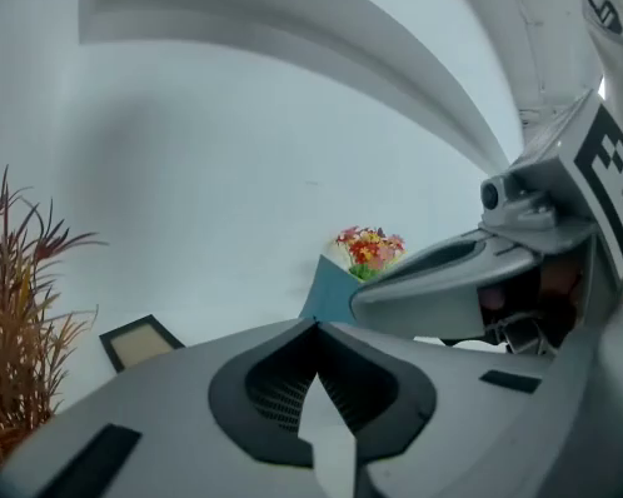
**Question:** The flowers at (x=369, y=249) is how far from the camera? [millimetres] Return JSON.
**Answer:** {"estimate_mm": 349}

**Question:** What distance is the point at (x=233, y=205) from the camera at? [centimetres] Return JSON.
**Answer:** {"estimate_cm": 35.0}

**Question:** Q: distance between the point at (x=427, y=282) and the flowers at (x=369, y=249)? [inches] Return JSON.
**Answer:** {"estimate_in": 10.8}

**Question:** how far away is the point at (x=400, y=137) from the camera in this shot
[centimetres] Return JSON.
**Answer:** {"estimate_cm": 50.8}

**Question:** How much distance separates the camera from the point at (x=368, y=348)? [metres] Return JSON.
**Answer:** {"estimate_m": 0.076}

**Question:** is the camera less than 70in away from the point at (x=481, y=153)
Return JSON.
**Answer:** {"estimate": true}

